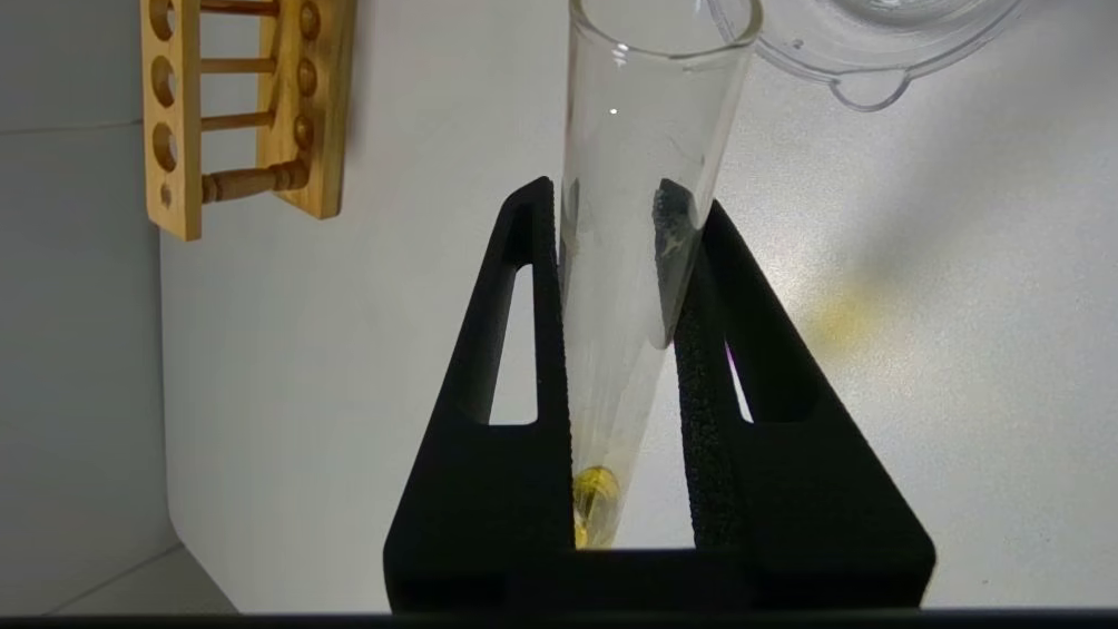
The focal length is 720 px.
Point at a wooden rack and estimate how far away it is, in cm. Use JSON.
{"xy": [303, 8], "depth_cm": 36.1}
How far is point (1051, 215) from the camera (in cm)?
19.2
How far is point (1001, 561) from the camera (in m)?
0.217
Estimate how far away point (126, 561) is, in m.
0.641
